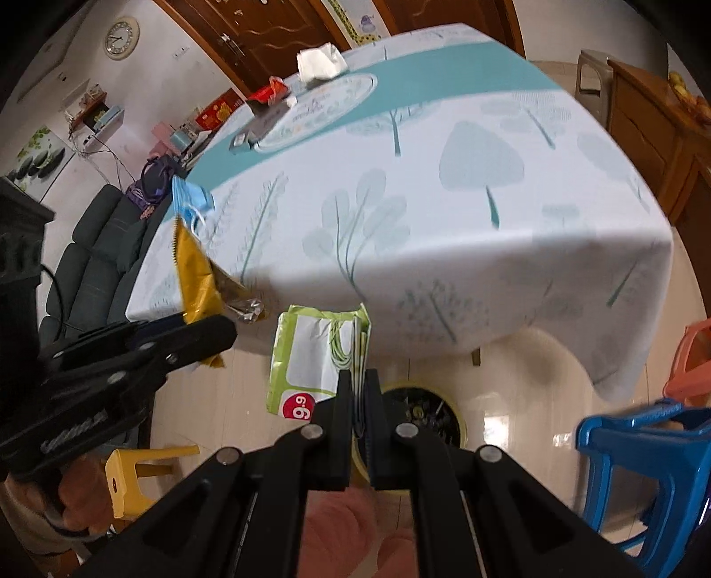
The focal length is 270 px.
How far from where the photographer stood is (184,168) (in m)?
1.54

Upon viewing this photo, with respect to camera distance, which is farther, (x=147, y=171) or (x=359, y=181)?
(x=147, y=171)

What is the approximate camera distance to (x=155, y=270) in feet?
1.10

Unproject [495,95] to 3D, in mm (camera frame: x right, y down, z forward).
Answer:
(129, -195, 171)

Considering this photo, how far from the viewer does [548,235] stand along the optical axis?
0.11m

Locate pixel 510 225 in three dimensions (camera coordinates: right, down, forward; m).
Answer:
(0.083, -0.043, 0.125)

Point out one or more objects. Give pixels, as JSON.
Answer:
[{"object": "green pack", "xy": [310, 355]}]

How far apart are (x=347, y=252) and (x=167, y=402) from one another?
1.66m

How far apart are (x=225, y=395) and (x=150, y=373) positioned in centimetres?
114.2

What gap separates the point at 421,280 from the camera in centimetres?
15.2

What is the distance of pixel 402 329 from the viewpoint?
0.701ft

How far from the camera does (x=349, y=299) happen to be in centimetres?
18.1

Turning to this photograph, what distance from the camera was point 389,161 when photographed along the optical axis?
0.608 ft

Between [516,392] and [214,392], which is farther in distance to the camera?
[214,392]

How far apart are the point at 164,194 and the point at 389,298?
2.05 m

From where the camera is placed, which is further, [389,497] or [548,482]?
[389,497]

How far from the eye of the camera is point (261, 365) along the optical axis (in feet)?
3.38

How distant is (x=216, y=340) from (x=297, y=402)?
0.05 m
